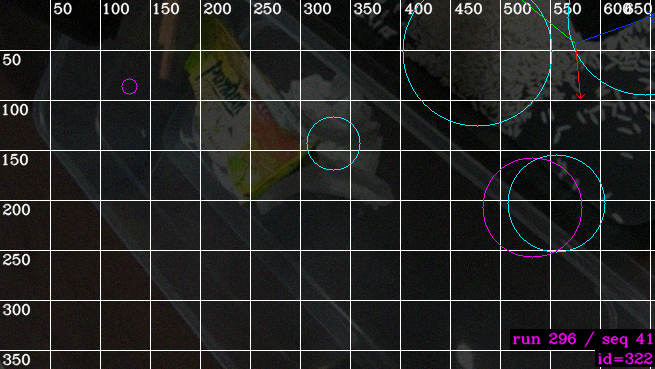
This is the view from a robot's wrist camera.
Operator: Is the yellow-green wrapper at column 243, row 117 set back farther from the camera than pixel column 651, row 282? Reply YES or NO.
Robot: YES
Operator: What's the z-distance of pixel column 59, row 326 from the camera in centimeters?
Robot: That's 43.9 cm.
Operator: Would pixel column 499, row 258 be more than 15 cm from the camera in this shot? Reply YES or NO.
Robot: YES
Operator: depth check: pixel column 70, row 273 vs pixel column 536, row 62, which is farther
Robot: pixel column 70, row 273
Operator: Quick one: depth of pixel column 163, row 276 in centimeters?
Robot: Estimated at 23.8 cm.
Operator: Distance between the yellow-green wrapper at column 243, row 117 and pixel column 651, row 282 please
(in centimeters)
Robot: About 22.8 cm apart.
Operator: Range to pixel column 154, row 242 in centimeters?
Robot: 25.4 cm from the camera.
